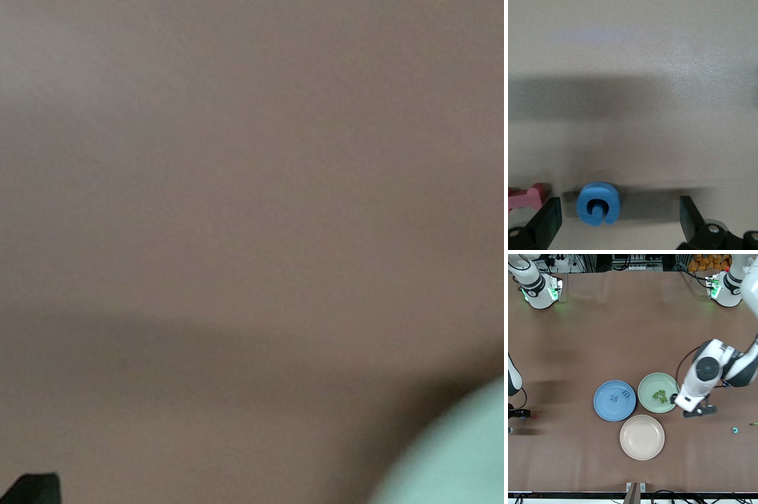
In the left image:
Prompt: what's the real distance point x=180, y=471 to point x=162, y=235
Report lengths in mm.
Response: 86 millimetres

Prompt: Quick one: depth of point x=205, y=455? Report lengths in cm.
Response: 27.9 centimetres

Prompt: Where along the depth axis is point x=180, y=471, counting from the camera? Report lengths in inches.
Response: 11.1 inches

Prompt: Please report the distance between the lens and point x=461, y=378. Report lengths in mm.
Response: 261 millimetres

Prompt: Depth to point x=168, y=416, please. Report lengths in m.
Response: 0.279 metres

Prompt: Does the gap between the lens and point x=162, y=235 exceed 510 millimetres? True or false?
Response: False

